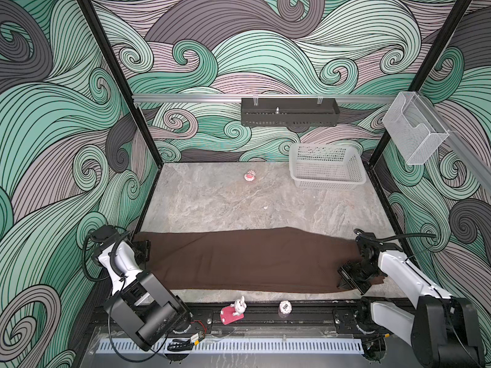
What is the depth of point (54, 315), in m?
0.62
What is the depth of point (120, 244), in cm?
54.6
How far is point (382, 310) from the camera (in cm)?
59.8
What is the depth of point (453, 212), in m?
0.78
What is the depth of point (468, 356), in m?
0.40
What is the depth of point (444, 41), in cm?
80.4
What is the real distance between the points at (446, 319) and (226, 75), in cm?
100.0
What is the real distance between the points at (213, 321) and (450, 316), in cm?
64.7
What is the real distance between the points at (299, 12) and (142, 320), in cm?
97.5
